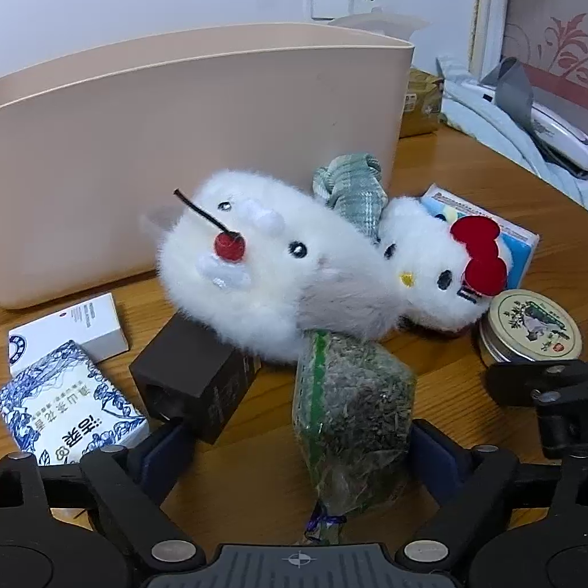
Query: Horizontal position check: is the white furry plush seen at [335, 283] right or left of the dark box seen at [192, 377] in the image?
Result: right
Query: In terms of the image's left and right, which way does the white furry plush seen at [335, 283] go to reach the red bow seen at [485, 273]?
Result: right
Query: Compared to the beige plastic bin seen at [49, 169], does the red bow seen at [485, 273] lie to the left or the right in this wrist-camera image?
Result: right
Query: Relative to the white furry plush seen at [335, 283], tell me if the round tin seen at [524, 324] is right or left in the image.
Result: right
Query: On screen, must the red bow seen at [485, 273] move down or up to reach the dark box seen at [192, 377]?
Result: down
